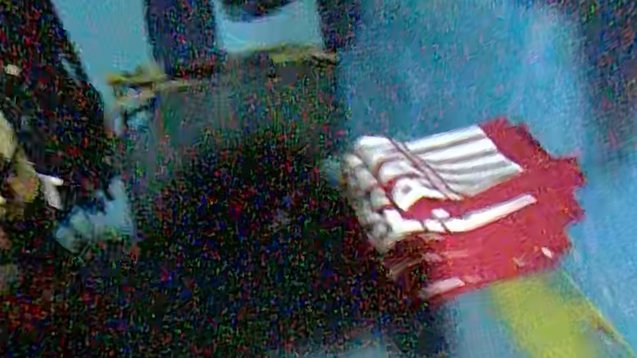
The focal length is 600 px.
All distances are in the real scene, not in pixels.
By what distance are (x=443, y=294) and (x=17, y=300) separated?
59.8cm

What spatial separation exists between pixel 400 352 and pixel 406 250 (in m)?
0.157

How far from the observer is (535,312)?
0.836m

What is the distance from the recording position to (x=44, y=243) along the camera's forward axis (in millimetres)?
387

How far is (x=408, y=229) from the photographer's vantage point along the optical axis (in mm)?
798

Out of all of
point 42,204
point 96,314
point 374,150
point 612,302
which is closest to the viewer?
point 42,204

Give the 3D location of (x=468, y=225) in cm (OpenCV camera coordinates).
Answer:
(20.2, 6.2, 81.0)

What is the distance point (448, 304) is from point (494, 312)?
65 millimetres

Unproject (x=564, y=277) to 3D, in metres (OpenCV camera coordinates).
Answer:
(0.338, 0.135, 0.829)

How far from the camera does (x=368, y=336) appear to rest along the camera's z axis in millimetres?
871

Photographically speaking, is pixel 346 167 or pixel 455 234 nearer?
pixel 455 234

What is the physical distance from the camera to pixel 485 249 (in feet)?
2.720

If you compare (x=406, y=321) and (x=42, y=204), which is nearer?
(x=42, y=204)

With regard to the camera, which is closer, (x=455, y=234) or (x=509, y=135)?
(x=455, y=234)

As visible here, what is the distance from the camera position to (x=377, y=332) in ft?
2.861

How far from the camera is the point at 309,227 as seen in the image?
0.823 m

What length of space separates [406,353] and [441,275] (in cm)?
12.5

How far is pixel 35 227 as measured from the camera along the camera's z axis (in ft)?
1.226

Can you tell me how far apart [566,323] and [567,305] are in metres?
0.024

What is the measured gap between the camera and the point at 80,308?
0.436 meters

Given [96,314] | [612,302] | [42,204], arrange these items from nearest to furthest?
[42,204]
[96,314]
[612,302]

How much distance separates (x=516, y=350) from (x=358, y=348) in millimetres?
218

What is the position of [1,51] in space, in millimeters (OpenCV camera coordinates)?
(-131, -53, 248)
